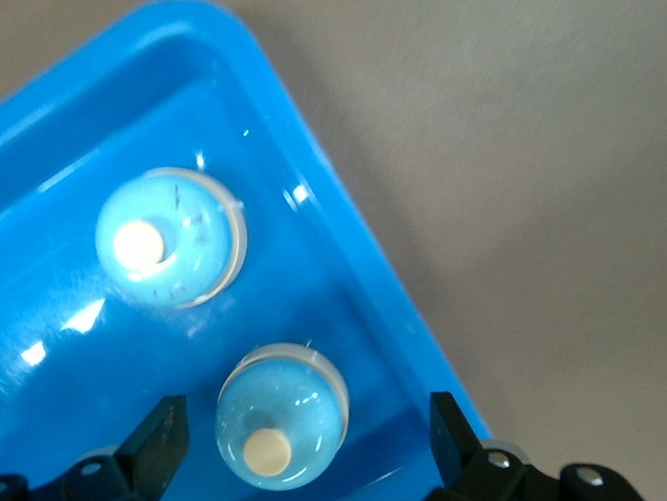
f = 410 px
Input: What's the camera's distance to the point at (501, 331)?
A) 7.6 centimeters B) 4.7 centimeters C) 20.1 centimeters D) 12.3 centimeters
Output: C
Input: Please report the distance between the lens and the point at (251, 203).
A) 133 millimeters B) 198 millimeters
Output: B
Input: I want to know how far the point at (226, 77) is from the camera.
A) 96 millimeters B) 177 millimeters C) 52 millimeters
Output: B
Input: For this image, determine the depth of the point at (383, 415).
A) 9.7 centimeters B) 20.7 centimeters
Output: B
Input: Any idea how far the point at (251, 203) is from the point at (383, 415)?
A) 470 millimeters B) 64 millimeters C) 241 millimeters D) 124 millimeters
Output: D
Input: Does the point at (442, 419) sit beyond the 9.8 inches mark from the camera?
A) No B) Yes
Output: A
